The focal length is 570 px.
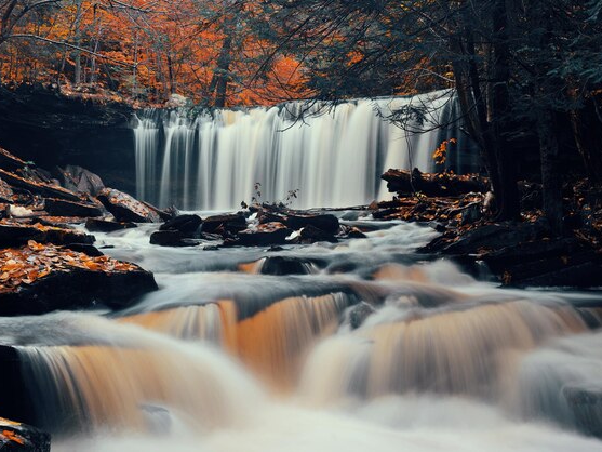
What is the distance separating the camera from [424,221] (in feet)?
42.4

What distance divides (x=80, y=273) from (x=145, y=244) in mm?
5523

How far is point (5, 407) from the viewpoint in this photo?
4311 millimetres

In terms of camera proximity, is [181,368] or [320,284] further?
[320,284]

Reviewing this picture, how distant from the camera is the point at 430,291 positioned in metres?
7.56

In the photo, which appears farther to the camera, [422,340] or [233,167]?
[233,167]

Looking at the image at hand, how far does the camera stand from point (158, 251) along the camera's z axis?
11.1 meters

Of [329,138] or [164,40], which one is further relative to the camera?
[329,138]

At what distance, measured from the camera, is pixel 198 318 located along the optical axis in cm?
633

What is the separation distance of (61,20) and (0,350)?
2118 cm

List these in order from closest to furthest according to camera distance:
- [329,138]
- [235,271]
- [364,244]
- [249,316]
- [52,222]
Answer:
1. [249,316]
2. [235,271]
3. [364,244]
4. [52,222]
5. [329,138]

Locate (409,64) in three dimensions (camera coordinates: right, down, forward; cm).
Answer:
(149, -223, 790)

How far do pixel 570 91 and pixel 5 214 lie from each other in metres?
13.2

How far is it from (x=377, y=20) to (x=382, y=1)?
3.03ft

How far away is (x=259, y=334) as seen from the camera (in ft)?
20.5

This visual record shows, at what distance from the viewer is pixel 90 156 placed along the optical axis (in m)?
23.4

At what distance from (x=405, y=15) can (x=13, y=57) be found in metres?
21.6

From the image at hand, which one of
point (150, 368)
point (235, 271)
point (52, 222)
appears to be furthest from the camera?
point (52, 222)

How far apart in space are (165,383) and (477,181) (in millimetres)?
10840

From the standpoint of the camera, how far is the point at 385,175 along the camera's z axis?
590 inches

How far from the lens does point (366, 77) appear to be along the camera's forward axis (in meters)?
8.54

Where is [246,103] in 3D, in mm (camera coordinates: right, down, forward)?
(-2980, -6759, 31306)

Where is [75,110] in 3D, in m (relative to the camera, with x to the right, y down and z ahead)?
(-8.72, -4.44, 21.80)
